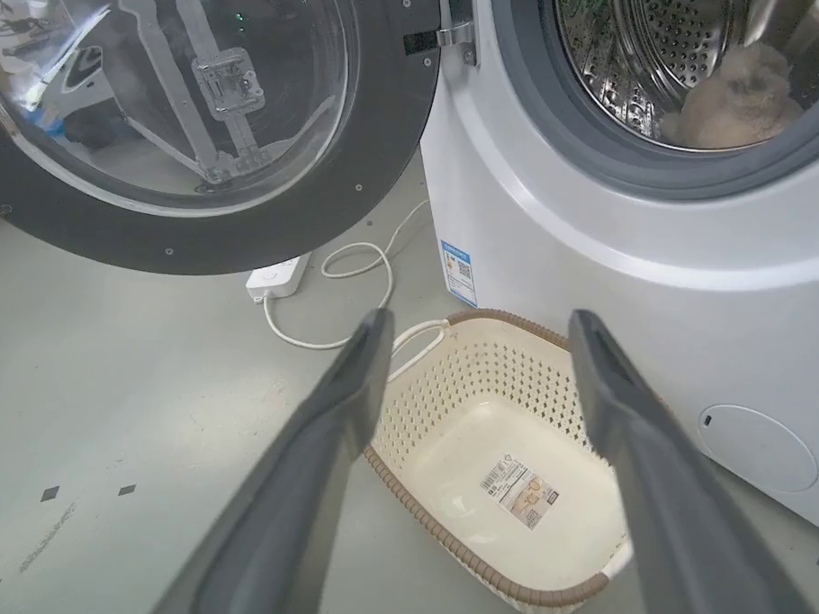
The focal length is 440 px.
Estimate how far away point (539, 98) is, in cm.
44.2
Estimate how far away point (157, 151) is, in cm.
36.5
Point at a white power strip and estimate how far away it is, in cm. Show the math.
Pixel: (273, 284)
Endpoints: (248, 290), (303, 273)
Apparent size = sqrt((303 - 248)^2 + (290 - 273)^2) = 58 px
Physical size ≈ 10.9 cm
Depth = focal length * physical size / apparent size = 440 * 10.9 / 58 = 82.7 cm
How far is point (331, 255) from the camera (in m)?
0.963
